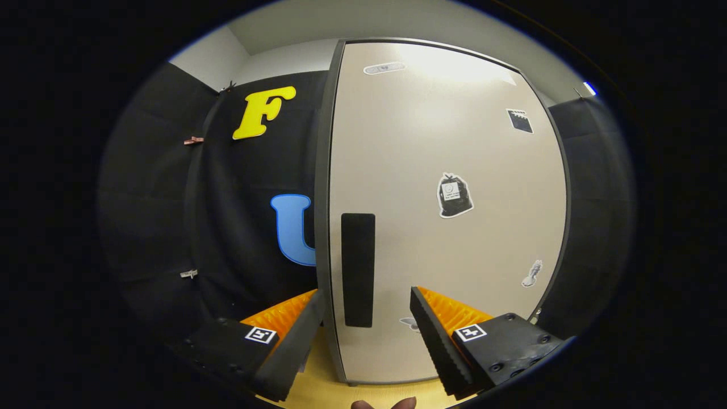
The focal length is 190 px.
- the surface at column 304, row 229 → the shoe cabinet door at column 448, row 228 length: 57.9 centimetres
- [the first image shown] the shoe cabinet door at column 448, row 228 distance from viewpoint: 18.9 centimetres
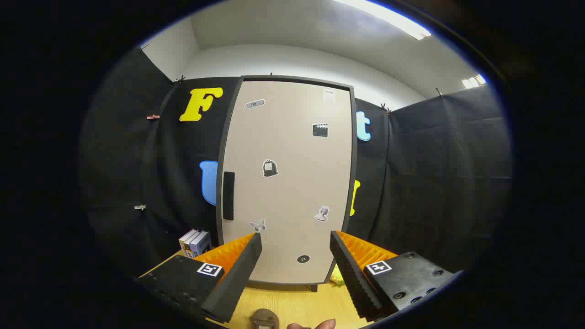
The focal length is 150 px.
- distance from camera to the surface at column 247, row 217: 38.7 centimetres
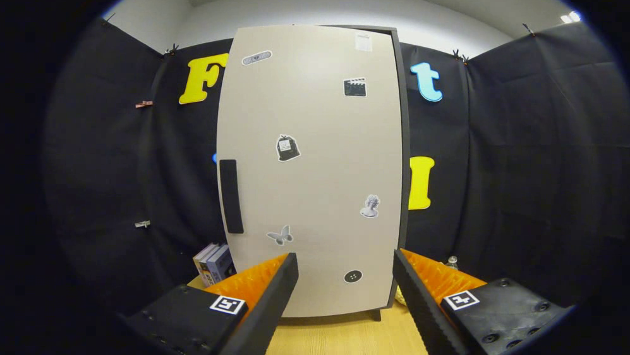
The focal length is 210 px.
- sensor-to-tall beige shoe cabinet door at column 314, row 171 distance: 33.2 centimetres
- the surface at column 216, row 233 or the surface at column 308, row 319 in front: the surface at column 308, row 319
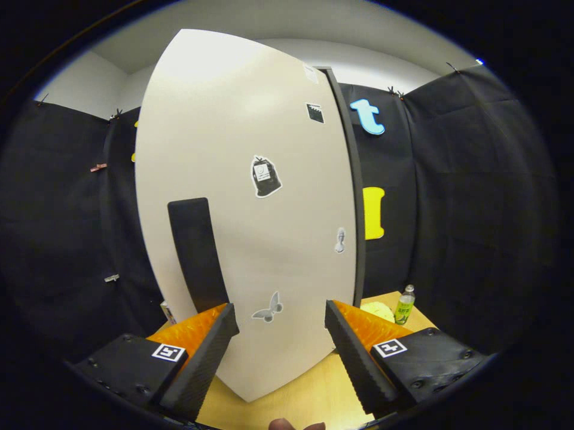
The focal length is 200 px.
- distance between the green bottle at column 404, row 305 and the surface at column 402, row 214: 65.7 centimetres
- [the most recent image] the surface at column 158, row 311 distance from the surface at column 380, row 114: 182.1 centimetres
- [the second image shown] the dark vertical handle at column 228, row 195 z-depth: 38.1 centimetres
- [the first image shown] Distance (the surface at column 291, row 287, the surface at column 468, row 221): 72.3 centimetres
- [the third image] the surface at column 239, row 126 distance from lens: 31.0 centimetres
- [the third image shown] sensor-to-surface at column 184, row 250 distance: 86.9 centimetres
